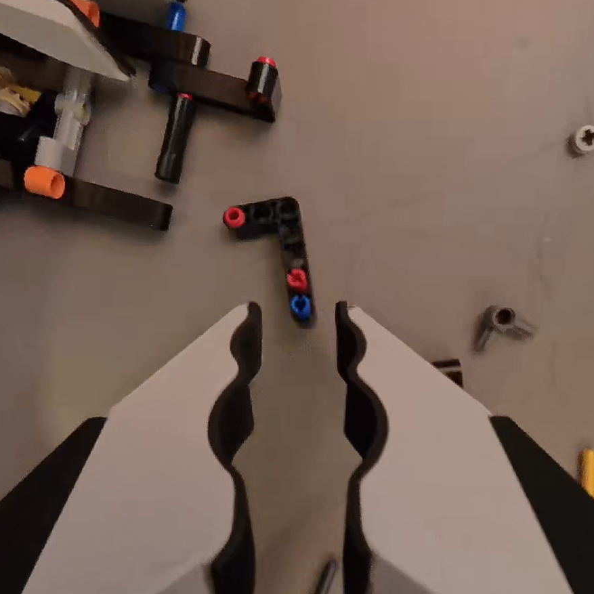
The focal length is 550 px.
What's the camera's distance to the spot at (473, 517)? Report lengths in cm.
7.3 centimeters.
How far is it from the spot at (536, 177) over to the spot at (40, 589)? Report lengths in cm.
16.7 centimeters.
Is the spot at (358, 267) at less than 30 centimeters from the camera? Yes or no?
Yes.
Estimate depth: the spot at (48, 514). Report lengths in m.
0.073 meters.
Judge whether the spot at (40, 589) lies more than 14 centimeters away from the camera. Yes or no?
No.
